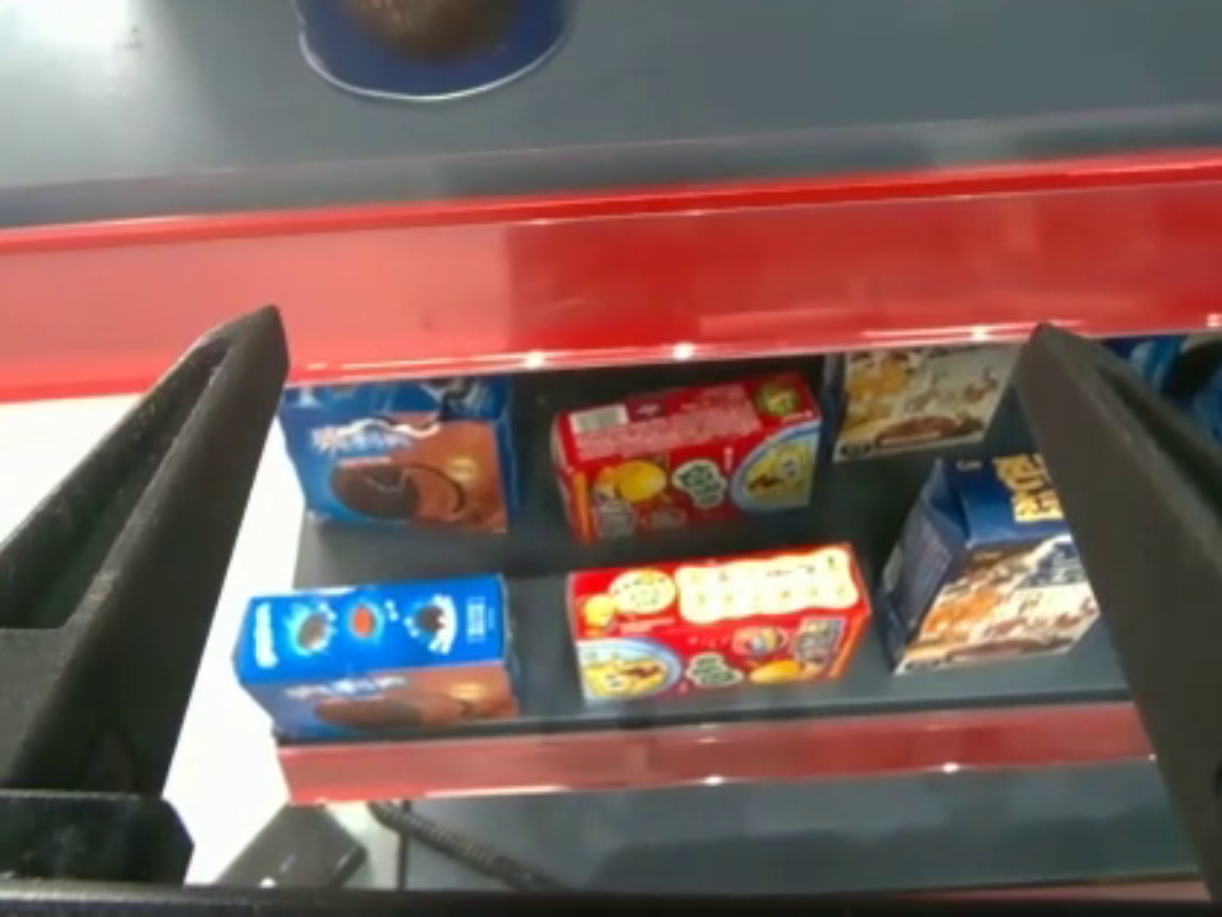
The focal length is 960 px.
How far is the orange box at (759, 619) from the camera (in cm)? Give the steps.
Real size ≈ 15.0 cm
Edge pixels: (574, 639), (867, 608)
Size in the image = √((867 - 574)² + (639 - 608)²) = 295 px
Distance from the camera = focal length × real size / size in the image = 960 × 15.0 / 295 = 48.8 cm
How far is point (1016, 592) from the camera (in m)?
0.471
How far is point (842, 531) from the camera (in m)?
0.598
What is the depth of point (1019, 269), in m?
0.217
